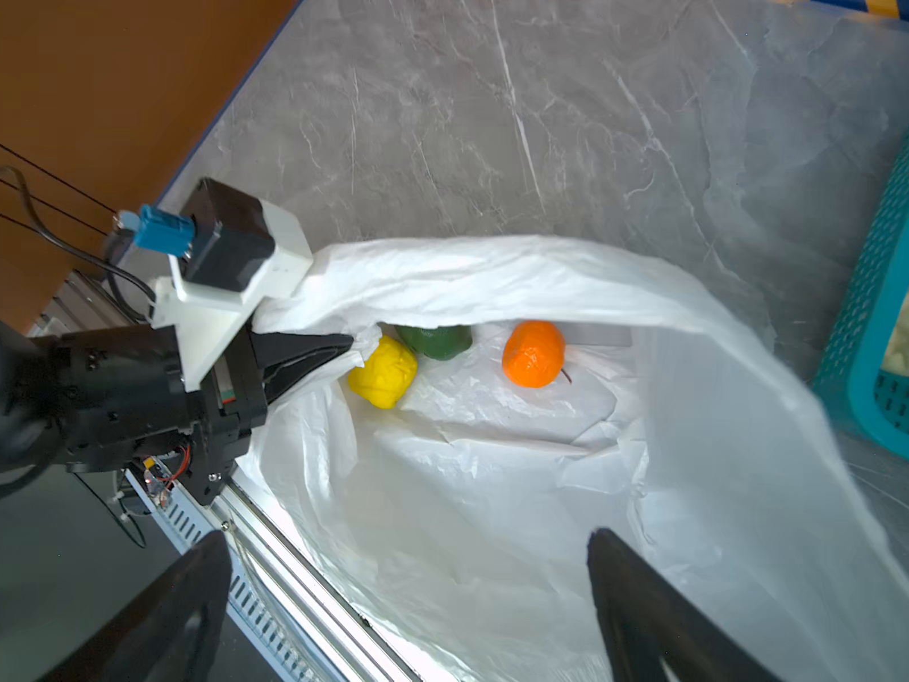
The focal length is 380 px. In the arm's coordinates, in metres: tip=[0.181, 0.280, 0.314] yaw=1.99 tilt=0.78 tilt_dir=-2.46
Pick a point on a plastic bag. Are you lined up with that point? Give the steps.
Plastic bag: pixel (466, 473)
Where the gripper would land if it went straight down: (488, 480)
Gap right in the image ~ -0.023 m
Gap up in the image ~ 0.006 m
Image right, in the arm's axes = (cos(yaw), sin(yaw)) = (cos(1.99), sin(1.99)) = (-0.407, 0.913)
Image up, in the arm's axes = (-sin(yaw), cos(yaw)) = (-0.913, -0.407)
Move = gap right * image right + gap up * image up = -0.023 * (-0.407, 0.913) + 0.006 * (-0.913, -0.407) = (0.004, -0.023) m
New position = tip + move = (0.181, 0.280) + (0.004, -0.023) = (0.185, 0.257) m
Distance to move = sqrt(0.004**2 + (-0.023)**2) = 0.023 m
Lined up (within 0.02 m)? 0.023 >= 0.02, so no
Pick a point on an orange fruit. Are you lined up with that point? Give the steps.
Orange fruit: pixel (533, 353)
Where the gripper would land if it went straight down: (488, 480)
Gap right in the image ~ 0.048 m
Gap up in the image ~ 0.107 m
Image right, in the arm's axes = (cos(yaw), sin(yaw)) = (cos(1.99), sin(1.99)) = (-0.407, 0.913)
Image up, in the arm's axes = (-sin(yaw), cos(yaw)) = (-0.913, -0.407)
Move = gap right * image right + gap up * image up = 0.048 * (-0.407, 0.913) + 0.107 * (-0.913, -0.407) = (-0.117, 0.000) m
New position = tip + move = (0.181, 0.280) + (-0.117, 0.000) = (0.064, 0.280) m
Distance to move = sqrt((-0.117)**2 + 0.000**2) = 0.117 m
Lined up (within 0.02 m)? 0.117 >= 0.02, so no
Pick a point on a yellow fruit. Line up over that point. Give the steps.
Yellow fruit: pixel (383, 371)
Where the gripper would land if it went straight down: (488, 480)
Gap right in the image ~ -0.096 m
Gap up in the image ~ 0.095 m
Image right, in the arm's axes = (cos(yaw), sin(yaw)) = (cos(1.99), sin(1.99)) = (-0.407, 0.913)
Image up, in the arm's axes = (-sin(yaw), cos(yaw)) = (-0.913, -0.407)
Move = gap right * image right + gap up * image up = -0.096 * (-0.407, 0.913) + 0.095 * (-0.913, -0.407) = (-0.048, -0.126) m
New position = tip + move = (0.181, 0.280) + (-0.048, -0.126) = (0.133, 0.154) m
Distance to move = sqrt((-0.048)**2 + (-0.126)**2) = 0.135 m
Already lined up (within 0.02 m)? 0.135 >= 0.02, so no
